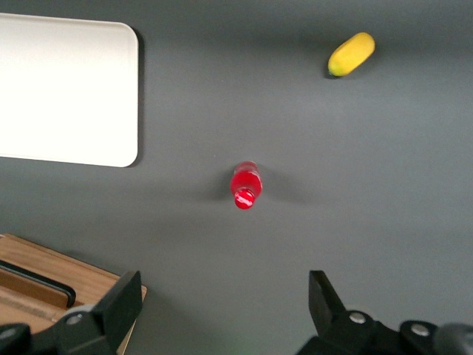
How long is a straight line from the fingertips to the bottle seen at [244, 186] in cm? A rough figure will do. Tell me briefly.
Estimated at 27 cm.
